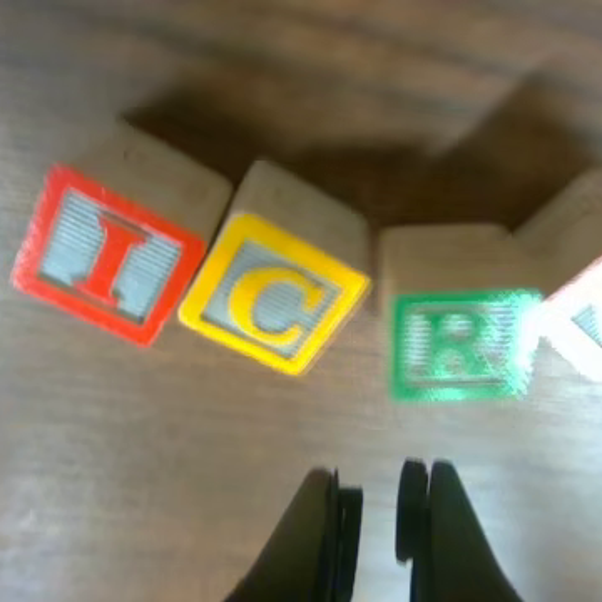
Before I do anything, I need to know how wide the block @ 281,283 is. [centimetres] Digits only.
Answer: 3.0
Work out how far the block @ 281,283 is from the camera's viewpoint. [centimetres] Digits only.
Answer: 10.7
